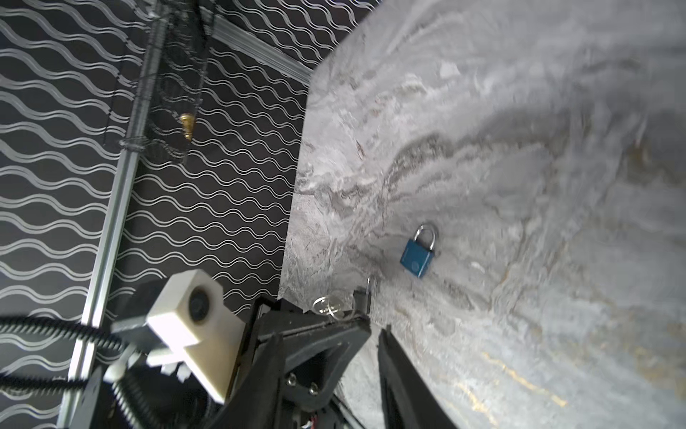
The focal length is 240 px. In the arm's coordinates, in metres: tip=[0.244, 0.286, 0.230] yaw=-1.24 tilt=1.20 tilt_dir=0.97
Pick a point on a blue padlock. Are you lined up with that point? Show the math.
Blue padlock: pixel (415, 258)
Spot straight below the gripper: (540, 323)
Gap right in the image ~ -0.107 m
Gap up in the image ~ 0.070 m
Image right, in the arm's axes = (cos(yaw), sin(yaw)) = (cos(-1.24), sin(-1.24)) = (0.325, -0.946)
Image up, in the arm's axes = (-sin(yaw), cos(yaw)) = (0.946, 0.325)
Move = gap right * image right + gap up * image up = -0.107 * (0.325, -0.946) + 0.070 * (0.946, 0.325) = (0.031, 0.124) m
Goal = tip + move = (0.244, 0.286) + (0.031, 0.124) = (0.275, 0.410) m
Length of the move = sqrt(0.031**2 + 0.124**2) = 0.128 m
Lined up (within 0.02 m)? 0.128 >= 0.02, so no
